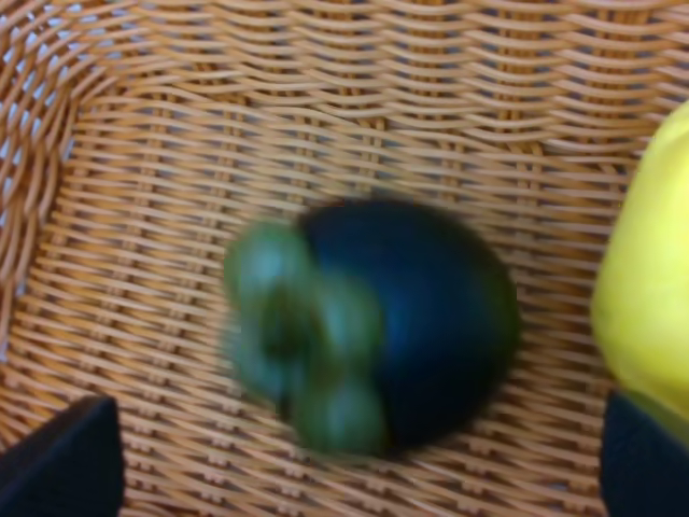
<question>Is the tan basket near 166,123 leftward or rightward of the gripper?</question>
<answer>Left.</answer>
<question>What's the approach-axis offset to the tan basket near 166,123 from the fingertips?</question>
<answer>116 millimeters.</answer>
